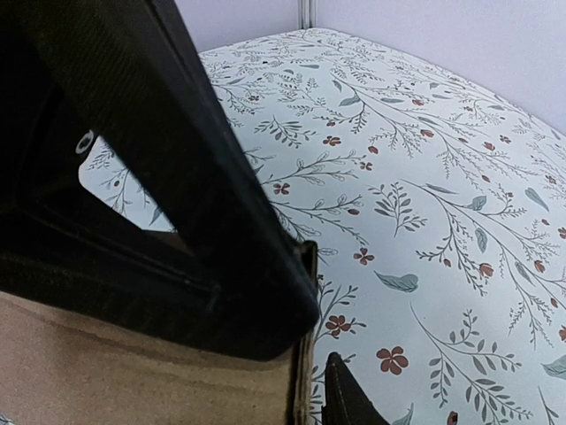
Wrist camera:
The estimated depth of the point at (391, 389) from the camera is 13 centimetres.
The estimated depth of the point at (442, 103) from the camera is 33 centimetres.
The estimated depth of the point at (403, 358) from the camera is 14 centimetres.
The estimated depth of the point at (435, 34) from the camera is 42 centimetres.
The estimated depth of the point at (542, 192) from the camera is 22 centimetres.
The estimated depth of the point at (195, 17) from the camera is 50 centimetres.
